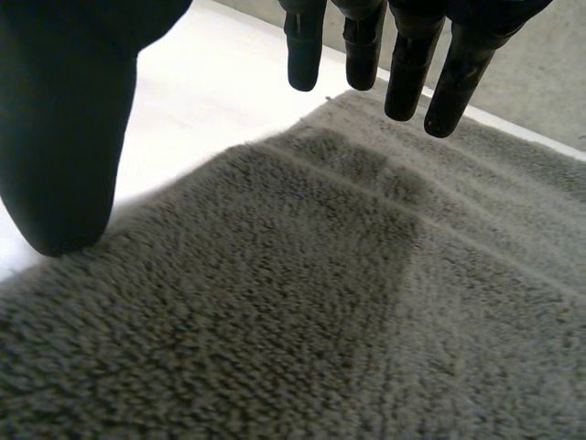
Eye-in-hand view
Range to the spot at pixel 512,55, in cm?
Close to 55.1 centimeters.

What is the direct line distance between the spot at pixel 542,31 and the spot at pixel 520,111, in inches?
Close to 4.5 inches.

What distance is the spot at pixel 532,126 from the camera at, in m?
It's 0.576 meters away.

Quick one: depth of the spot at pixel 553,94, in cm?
It's roughly 55.0 centimeters from the lens.

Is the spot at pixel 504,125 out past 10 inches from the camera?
yes

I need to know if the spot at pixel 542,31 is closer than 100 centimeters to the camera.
yes

